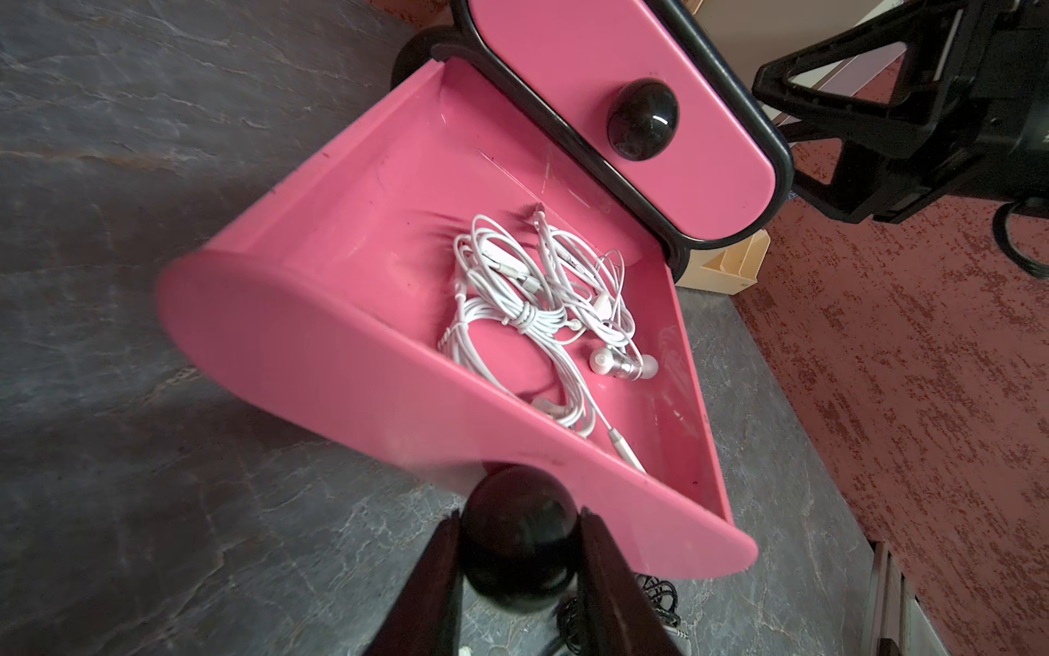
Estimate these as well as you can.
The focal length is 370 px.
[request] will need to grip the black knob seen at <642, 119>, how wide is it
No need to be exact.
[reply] roughly 3 centimetres
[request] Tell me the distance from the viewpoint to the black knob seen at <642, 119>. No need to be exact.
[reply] roughly 16 centimetres
